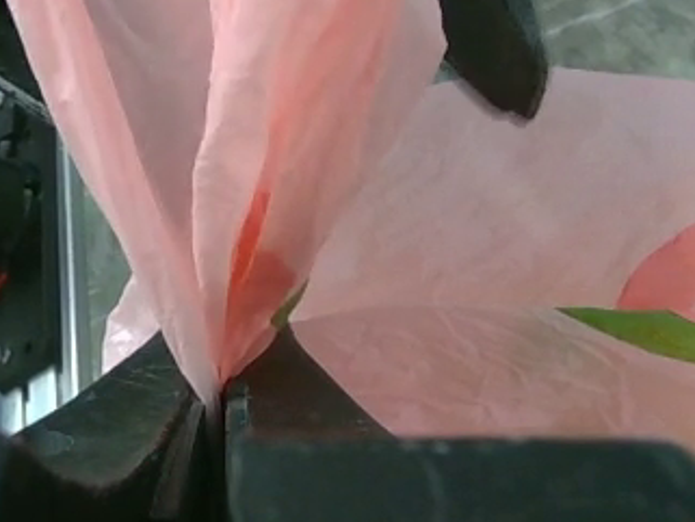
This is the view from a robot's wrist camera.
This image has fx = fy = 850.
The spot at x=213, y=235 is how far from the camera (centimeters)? That's 9.4 centimeters.
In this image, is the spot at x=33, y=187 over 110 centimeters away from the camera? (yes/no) No
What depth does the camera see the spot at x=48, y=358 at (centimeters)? Maybe 42.8 centimeters.
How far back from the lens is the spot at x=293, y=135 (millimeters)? I'd say 96 millimeters.
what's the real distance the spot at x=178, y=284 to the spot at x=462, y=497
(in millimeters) About 66 millimeters apart.
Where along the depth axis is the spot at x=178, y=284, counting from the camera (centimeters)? About 9.6 centimeters from the camera.
